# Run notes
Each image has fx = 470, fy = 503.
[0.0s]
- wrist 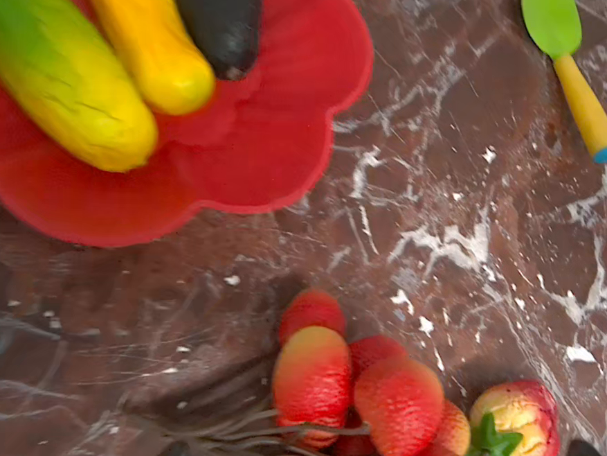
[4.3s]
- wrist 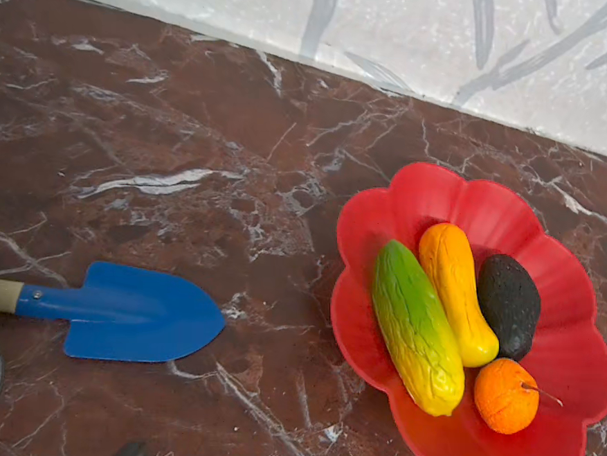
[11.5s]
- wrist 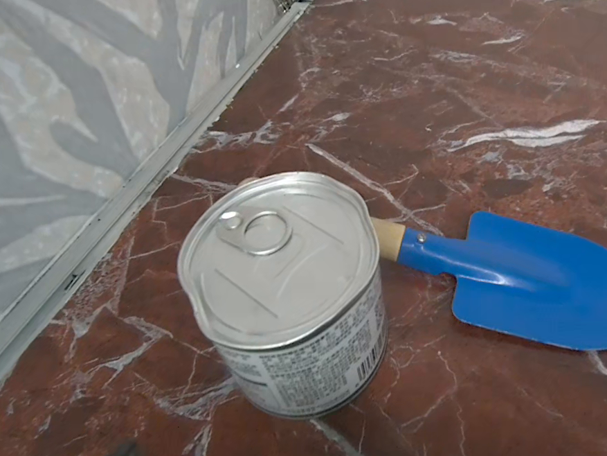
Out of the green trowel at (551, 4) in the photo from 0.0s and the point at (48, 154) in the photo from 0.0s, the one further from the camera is the green trowel at (551, 4) in the photo from 0.0s.
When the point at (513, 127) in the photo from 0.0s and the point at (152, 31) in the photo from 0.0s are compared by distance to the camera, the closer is the point at (152, 31) in the photo from 0.0s.
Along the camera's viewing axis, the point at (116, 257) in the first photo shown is 270 mm out.
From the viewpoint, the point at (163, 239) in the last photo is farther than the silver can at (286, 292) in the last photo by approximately 113 mm.
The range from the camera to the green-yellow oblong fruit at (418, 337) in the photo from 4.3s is 334 mm.
